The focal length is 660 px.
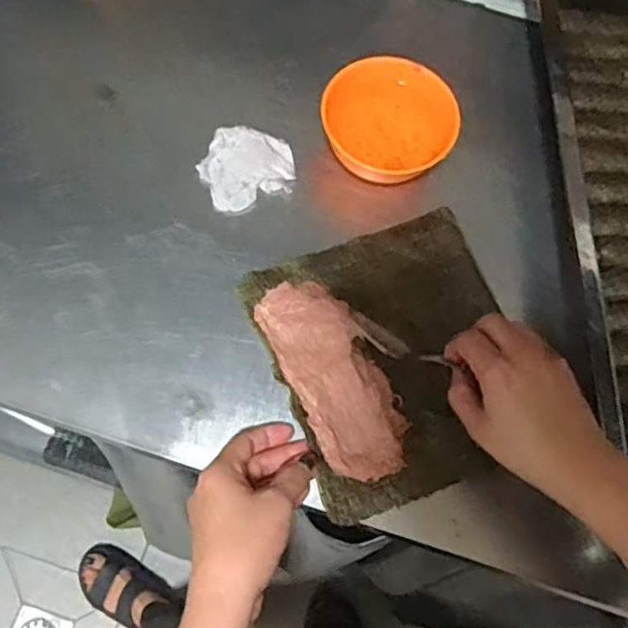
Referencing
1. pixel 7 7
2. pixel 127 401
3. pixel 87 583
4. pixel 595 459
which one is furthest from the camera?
pixel 87 583

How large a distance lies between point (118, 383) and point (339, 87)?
0.29 meters

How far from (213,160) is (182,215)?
0.178 feet

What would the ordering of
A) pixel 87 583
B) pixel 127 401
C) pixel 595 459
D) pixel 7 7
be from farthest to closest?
pixel 87 583 → pixel 7 7 → pixel 127 401 → pixel 595 459

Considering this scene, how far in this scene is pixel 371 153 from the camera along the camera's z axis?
54.3cm

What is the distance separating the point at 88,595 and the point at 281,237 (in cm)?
89.0

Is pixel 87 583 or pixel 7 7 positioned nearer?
pixel 7 7

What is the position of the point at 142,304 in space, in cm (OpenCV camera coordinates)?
(-13.1, -0.7, 49.2)

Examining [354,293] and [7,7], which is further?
[7,7]

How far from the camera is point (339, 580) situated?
1127mm

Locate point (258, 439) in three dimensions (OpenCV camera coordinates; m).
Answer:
(-0.038, 0.085, 0.440)

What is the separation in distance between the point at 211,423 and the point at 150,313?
0.316 ft

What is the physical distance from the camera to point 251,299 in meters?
0.49

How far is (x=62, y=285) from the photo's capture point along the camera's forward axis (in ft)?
1.60

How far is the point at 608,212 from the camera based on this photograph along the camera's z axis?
52.9 cm

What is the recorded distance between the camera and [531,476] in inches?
15.81

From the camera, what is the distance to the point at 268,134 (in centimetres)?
55.0

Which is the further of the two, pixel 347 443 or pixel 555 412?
pixel 347 443

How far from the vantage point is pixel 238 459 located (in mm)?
412

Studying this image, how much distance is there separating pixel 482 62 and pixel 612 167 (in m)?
0.15

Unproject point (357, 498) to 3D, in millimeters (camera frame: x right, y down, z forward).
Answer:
(30, 127, 449)

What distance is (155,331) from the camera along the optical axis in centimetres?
48.4

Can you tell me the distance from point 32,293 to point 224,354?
15.2 cm
